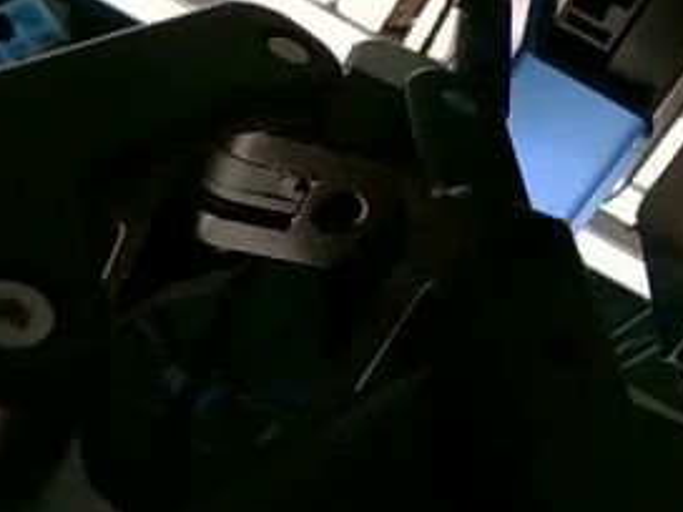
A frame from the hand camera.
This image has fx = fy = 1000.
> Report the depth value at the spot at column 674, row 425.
The depth is 3.4 inches.
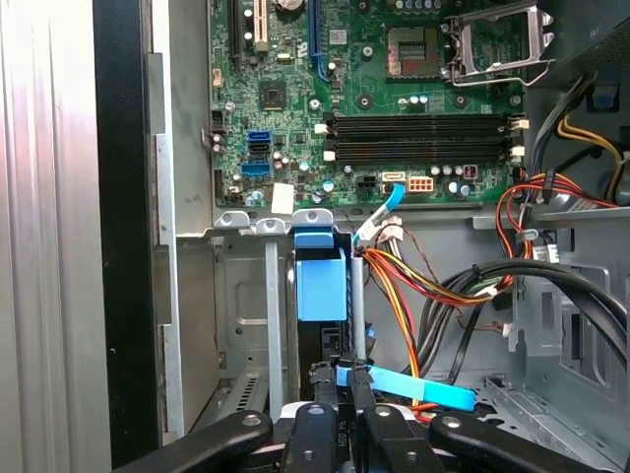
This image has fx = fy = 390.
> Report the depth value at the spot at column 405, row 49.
The depth is 12.0 inches.
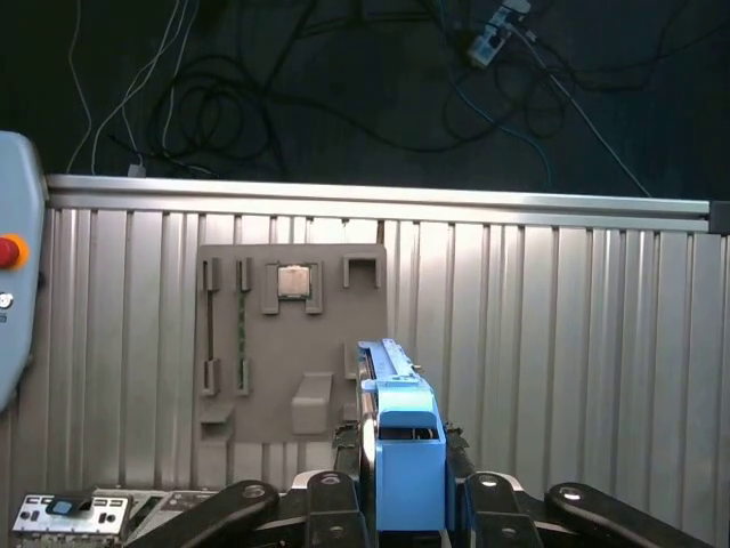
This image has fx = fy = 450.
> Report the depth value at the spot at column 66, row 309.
The depth is 19.4 inches.
